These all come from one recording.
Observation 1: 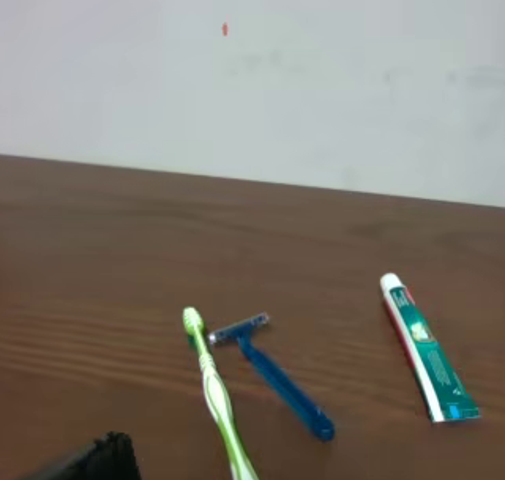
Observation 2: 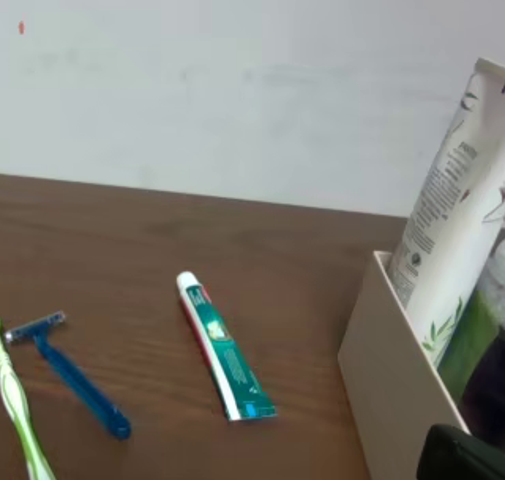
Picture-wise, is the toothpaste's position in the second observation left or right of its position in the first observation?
left
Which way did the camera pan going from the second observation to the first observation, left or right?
left
